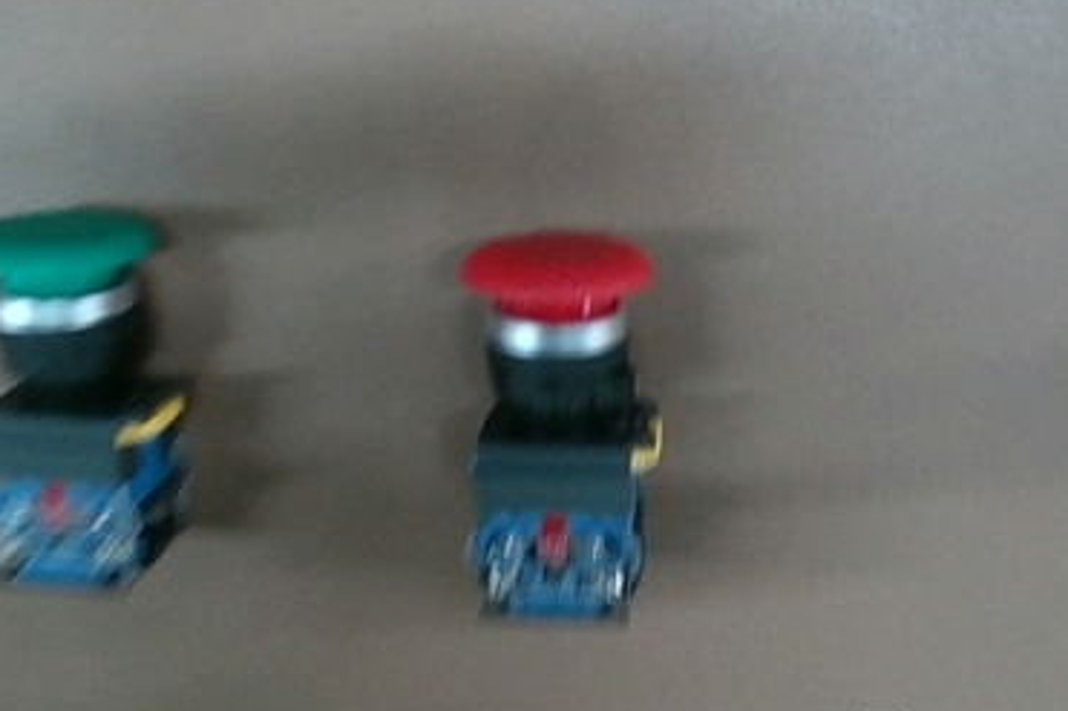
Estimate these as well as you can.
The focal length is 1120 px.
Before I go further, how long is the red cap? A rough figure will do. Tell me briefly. I'd say 0.04 m.
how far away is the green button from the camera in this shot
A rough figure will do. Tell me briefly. Approximately 0.23 m.
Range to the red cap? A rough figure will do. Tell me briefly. The depth is 0.23 m.
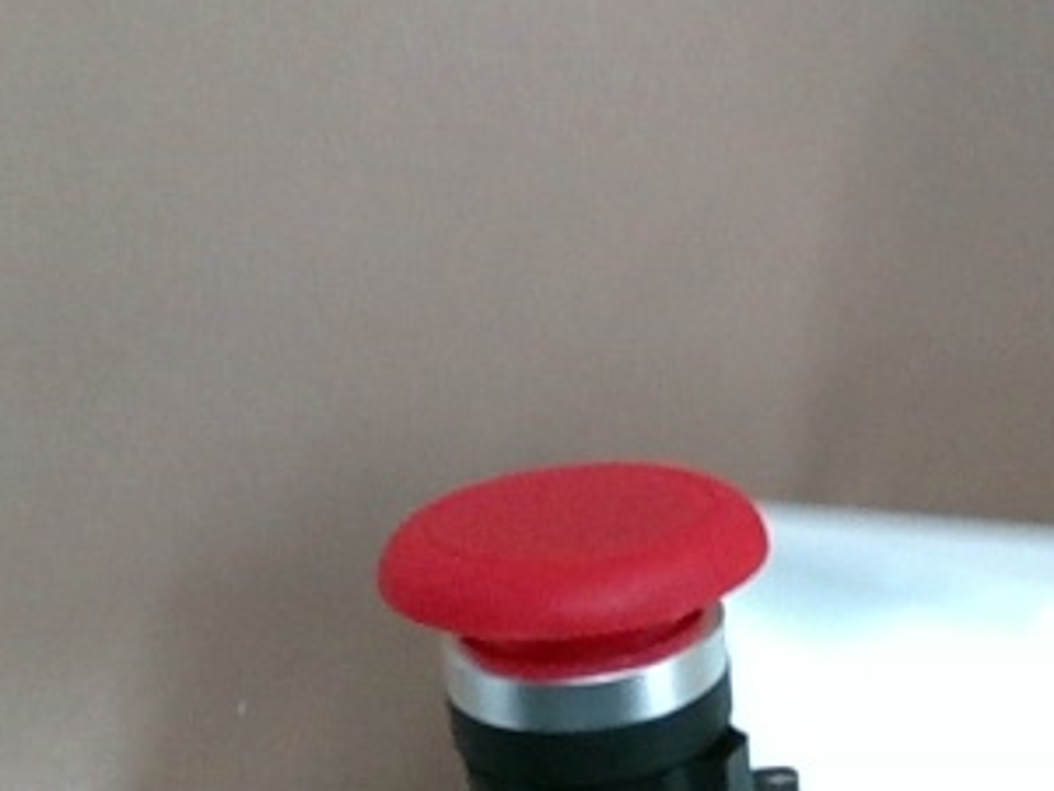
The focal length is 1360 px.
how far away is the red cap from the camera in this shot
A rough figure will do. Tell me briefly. Approximately 0.14 m.
